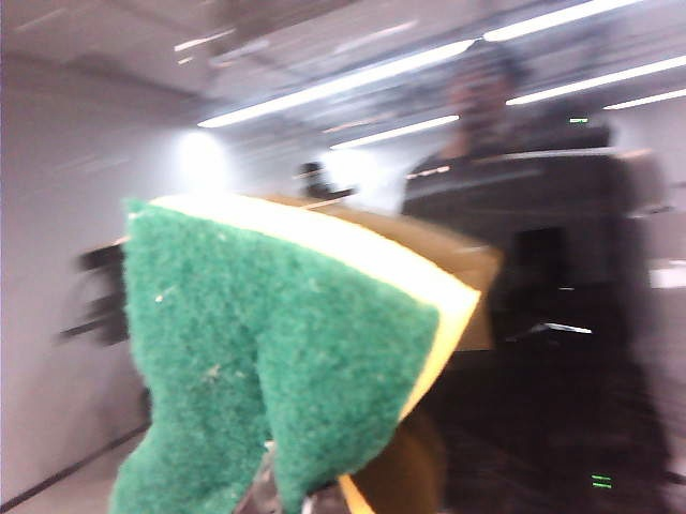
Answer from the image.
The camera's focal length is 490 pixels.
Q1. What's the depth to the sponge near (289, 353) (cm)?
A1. I'd estimate 9.4 centimeters.

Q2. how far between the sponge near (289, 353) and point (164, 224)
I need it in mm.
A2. Best guess: 41 millimeters.

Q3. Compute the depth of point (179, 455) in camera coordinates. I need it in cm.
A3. Depth: 10.9 centimeters.

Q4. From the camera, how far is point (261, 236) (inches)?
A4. Around 4.0 inches.

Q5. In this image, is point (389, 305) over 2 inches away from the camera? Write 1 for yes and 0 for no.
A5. 1

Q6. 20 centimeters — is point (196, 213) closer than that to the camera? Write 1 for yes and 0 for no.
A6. 1

